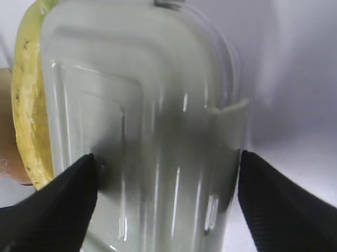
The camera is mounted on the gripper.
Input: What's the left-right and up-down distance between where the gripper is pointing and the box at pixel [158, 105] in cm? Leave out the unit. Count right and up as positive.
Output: -0.3, 3.9
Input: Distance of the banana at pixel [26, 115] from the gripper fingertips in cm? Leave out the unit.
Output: 15.2
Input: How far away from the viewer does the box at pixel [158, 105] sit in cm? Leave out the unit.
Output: 9.2
